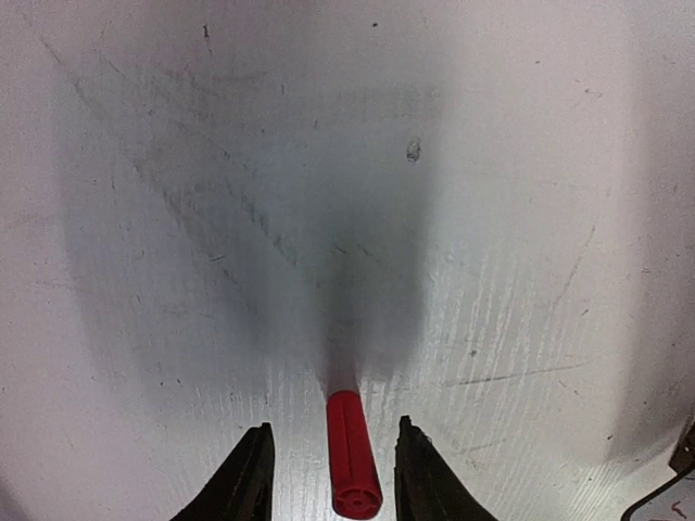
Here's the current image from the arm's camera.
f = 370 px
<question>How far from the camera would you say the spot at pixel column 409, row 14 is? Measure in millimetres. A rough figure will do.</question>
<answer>Depth: 81 mm.</answer>
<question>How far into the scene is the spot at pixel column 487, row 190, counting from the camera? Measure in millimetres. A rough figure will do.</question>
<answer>Estimated at 94 mm.</answer>
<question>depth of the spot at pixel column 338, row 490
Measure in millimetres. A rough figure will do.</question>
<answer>Around 73 mm.</answer>
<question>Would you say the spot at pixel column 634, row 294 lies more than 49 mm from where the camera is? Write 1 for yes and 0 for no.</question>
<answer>1</answer>
